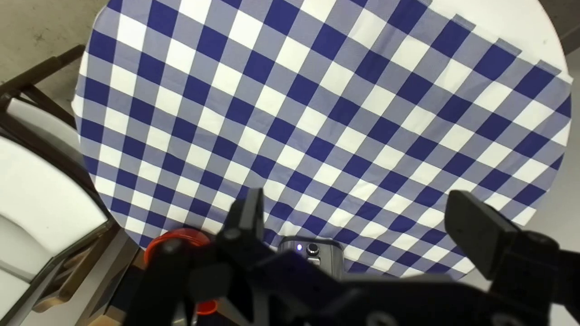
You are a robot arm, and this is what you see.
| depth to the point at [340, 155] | 62.3 centimeters |
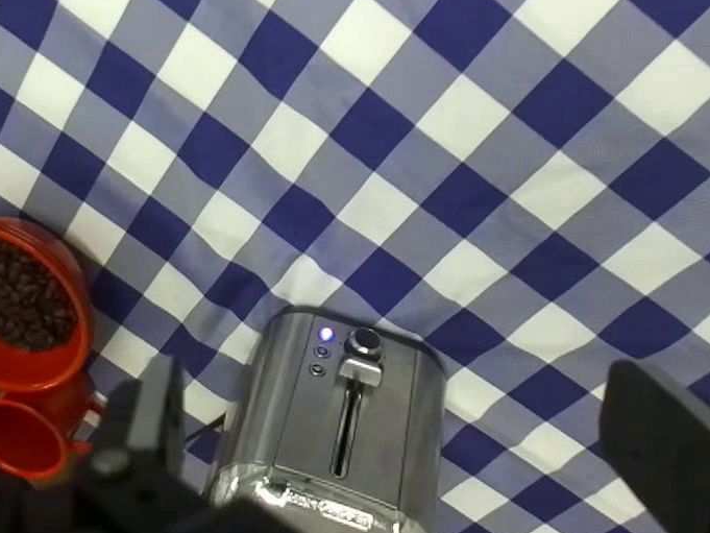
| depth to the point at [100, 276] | 61.8 centimeters |
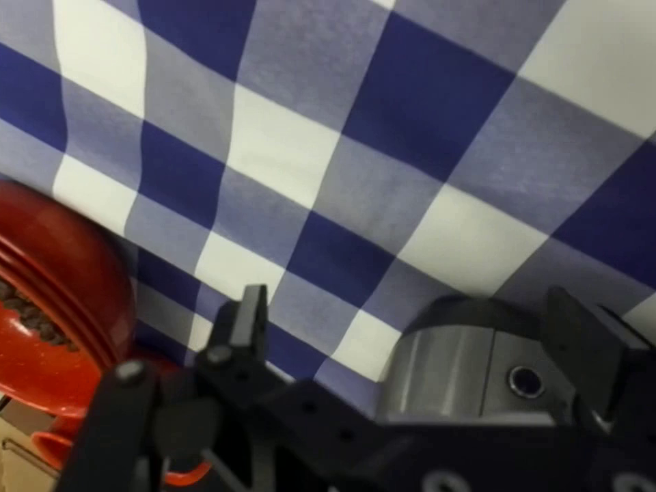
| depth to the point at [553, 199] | 17.0 centimeters |
